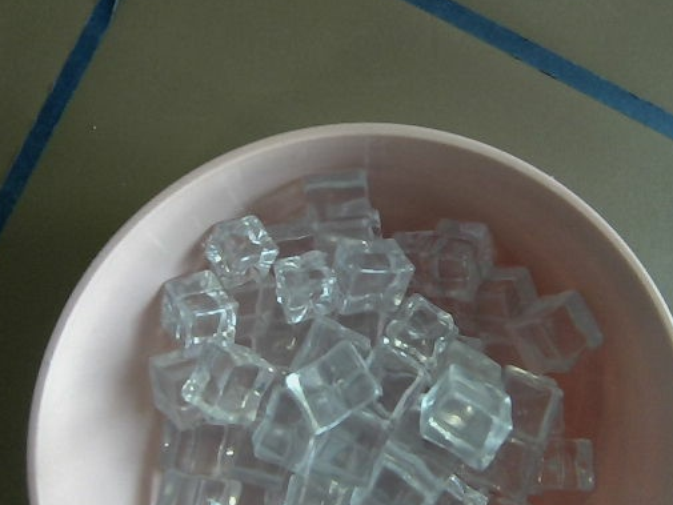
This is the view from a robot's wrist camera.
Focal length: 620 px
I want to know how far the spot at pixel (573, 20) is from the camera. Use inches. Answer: It's 11.1 inches away.
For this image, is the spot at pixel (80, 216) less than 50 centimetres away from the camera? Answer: yes
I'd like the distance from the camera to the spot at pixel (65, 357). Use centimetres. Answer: About 19.0 centimetres.
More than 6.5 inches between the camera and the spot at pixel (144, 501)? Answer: yes
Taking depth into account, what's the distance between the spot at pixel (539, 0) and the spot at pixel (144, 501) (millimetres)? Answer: They're about 271 millimetres apart.
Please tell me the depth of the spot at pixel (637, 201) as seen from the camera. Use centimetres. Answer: About 28.0 centimetres.
